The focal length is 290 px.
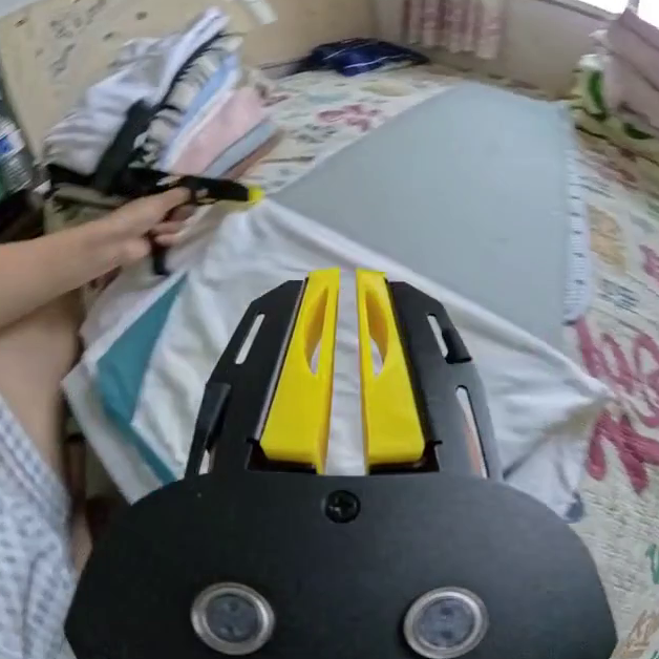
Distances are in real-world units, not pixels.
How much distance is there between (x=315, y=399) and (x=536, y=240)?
1.658 feet

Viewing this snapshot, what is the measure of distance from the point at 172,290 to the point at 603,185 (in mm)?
1016

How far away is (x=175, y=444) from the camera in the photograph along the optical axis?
0.942ft

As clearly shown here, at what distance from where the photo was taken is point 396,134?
627mm

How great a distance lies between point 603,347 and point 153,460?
586 mm

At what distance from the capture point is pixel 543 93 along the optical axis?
3.179 ft

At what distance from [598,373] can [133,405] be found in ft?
1.94

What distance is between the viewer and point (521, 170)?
0.52 m

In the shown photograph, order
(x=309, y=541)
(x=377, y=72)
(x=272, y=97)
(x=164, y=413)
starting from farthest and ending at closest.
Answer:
(x=377, y=72) > (x=272, y=97) > (x=164, y=413) > (x=309, y=541)

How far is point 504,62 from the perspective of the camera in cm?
104.4

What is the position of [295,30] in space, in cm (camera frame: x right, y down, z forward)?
(-21.6, -159.1, 105.8)

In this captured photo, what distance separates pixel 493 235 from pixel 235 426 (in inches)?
18.91

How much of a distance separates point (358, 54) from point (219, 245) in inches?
57.16

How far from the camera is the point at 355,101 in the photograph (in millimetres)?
817

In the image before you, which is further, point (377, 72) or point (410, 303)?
point (377, 72)

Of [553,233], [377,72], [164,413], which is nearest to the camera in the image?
[164,413]

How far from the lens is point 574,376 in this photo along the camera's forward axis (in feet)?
0.98

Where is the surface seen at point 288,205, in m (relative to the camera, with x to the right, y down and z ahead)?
(-0.076, -0.218, 0.487)

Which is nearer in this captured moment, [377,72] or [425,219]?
[425,219]

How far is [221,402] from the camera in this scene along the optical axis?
7.4 cm

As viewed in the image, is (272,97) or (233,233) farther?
(272,97)

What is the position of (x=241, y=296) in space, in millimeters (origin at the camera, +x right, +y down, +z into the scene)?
(-117, -42, 382)

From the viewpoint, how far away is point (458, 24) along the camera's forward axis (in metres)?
0.97
